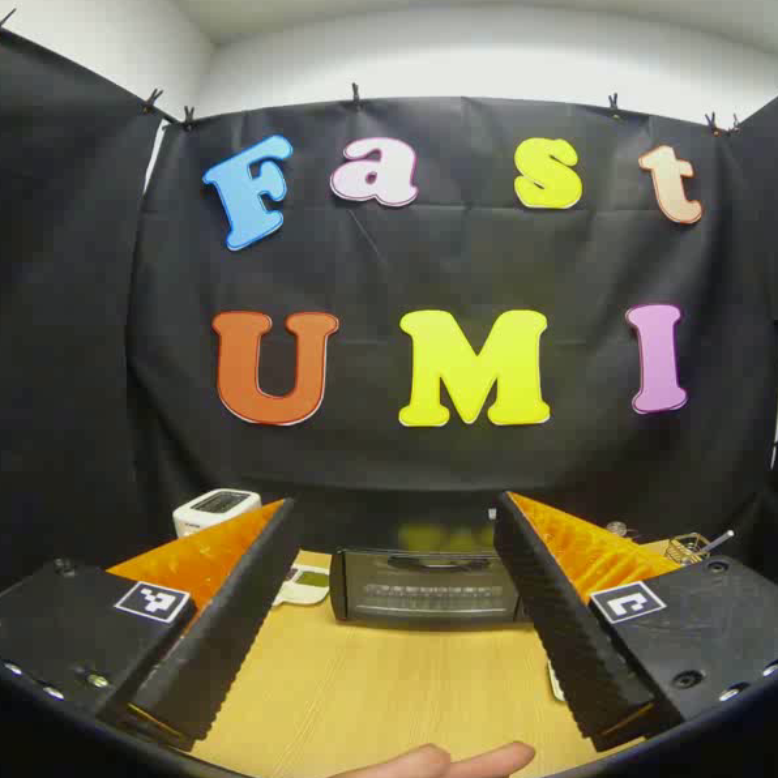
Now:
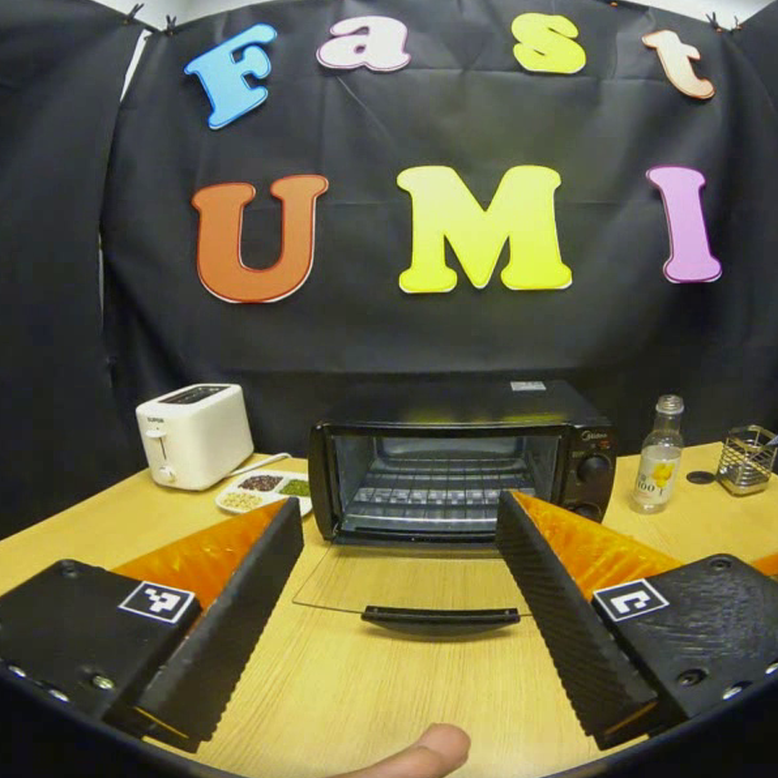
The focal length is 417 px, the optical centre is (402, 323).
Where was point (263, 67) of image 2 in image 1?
[278, 188]
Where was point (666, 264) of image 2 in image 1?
[635, 397]
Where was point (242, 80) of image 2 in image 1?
[258, 200]
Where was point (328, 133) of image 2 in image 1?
[339, 268]
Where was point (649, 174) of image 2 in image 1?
[629, 314]
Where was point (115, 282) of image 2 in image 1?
[139, 388]
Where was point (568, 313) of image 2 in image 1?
[545, 443]
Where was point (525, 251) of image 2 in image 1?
[510, 391]
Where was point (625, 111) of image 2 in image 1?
[613, 246]
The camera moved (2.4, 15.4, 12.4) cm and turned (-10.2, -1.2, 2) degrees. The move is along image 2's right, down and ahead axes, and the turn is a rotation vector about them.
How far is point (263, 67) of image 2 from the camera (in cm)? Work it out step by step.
In image 1: (278, 188)
Lens distortion: too large to triangulate
Estimated depth ~ 78.7 cm
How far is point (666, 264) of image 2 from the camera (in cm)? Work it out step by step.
In image 1: (635, 397)
Lens distortion: too large to triangulate
Estimated depth ~ 70.4 cm
